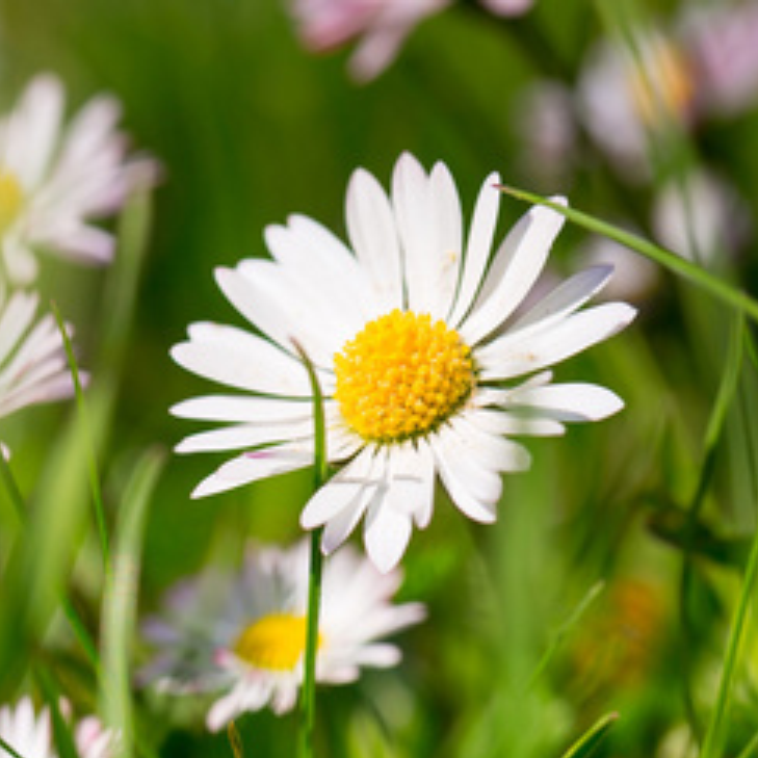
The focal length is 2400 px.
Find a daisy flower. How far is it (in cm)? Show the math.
Location: (397, 357)
Opposite edges: (179, 444), (609, 276)
Size in pixels = √((609 − 179)² + (444 − 276)²) = 462 px
Real size ≈ 2.5 cm
Depth = focal length × real size ÷ size in pixels = 2400 × 2.5 ÷ 462 = 13.0 cm
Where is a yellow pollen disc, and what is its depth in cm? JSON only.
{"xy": [403, 375], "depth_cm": 12.6}
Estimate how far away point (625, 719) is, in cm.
14.1
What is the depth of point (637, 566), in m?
0.170
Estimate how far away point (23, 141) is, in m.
0.165
